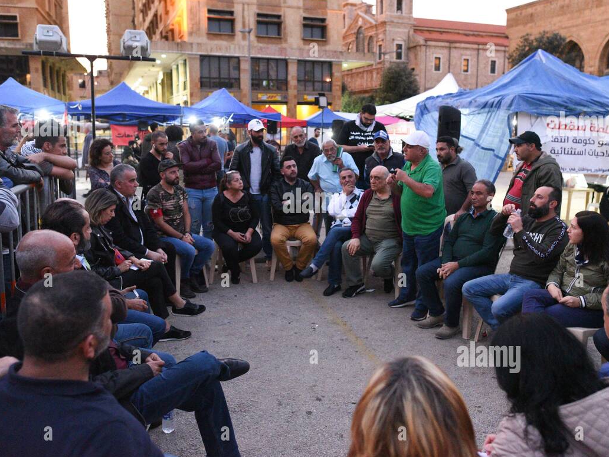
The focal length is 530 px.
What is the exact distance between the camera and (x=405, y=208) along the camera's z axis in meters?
5.81

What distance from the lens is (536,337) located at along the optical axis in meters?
1.91

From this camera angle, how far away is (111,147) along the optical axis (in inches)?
254

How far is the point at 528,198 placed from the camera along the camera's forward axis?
18.4 feet

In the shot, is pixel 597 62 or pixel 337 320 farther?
pixel 597 62

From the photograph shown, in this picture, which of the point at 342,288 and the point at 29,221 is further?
the point at 342,288

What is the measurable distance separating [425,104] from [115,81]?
217 ft

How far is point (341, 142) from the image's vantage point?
27.0ft

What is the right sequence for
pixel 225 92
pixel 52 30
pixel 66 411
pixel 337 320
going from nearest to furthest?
1. pixel 66 411
2. pixel 337 320
3. pixel 52 30
4. pixel 225 92

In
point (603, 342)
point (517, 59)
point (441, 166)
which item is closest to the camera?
point (603, 342)

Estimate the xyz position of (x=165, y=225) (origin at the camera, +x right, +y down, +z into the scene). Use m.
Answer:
(-1.65, -0.04, 6.31)

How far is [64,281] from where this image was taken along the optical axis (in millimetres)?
1791

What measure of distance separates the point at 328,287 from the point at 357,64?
1517 inches

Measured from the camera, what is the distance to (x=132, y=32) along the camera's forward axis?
8980 mm

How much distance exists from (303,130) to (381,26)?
6502 cm

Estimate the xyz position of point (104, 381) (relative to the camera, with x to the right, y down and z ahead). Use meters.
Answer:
(-0.91, 0.69, 2.40)

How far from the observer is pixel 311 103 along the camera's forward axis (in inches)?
1660

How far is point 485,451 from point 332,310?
3.78m

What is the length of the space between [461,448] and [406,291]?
4.56 m

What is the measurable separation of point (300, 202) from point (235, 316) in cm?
218

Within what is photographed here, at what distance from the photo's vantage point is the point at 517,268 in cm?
466

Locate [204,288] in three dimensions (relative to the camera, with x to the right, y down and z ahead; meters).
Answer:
(-1.24, 0.74, 6.58)

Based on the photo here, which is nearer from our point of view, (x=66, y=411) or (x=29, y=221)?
(x=66, y=411)
